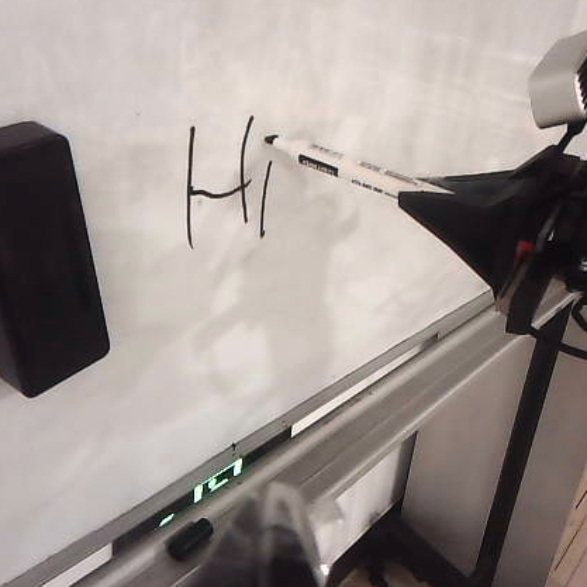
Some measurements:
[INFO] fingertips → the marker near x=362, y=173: 30.9 cm.
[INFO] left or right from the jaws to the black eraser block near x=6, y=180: Left.
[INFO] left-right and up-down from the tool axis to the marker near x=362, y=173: 3.0 cm right and 6.1 cm down.
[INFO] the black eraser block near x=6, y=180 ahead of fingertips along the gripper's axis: 18.1 cm.
